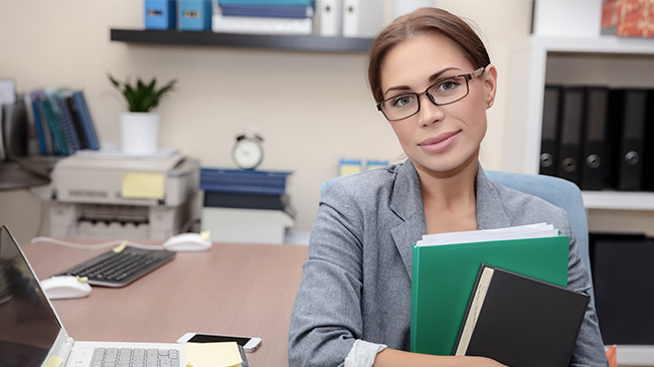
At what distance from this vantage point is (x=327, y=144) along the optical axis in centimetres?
258

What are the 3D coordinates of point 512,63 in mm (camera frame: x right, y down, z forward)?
(753, -486, 2451)

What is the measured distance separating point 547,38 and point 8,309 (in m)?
1.95

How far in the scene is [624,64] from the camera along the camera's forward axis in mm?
2486

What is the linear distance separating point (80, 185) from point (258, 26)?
870 millimetres

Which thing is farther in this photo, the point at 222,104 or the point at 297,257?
the point at 222,104

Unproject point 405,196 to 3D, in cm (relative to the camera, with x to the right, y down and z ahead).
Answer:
(14, 2, 107)

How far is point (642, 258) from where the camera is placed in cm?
221

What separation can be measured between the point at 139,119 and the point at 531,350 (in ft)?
6.02

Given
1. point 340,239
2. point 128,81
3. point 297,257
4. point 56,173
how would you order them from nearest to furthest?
point 340,239 → point 297,257 → point 56,173 → point 128,81

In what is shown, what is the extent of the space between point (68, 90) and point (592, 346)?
2.17 m

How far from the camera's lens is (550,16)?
2.27m

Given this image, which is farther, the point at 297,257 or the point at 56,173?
the point at 56,173

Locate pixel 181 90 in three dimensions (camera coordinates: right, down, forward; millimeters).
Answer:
(-613, -390, 2549)

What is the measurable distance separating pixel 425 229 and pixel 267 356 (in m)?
0.34

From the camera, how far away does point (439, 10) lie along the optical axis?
41.5 inches

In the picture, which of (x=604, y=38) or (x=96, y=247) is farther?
(x=604, y=38)

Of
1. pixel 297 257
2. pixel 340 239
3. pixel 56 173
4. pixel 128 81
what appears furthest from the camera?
pixel 128 81

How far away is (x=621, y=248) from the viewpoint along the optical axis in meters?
2.21

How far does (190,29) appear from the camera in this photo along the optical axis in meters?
2.32

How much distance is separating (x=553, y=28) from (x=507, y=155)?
1.69 ft

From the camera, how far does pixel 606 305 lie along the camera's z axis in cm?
218

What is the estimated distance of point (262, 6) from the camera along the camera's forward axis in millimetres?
2260
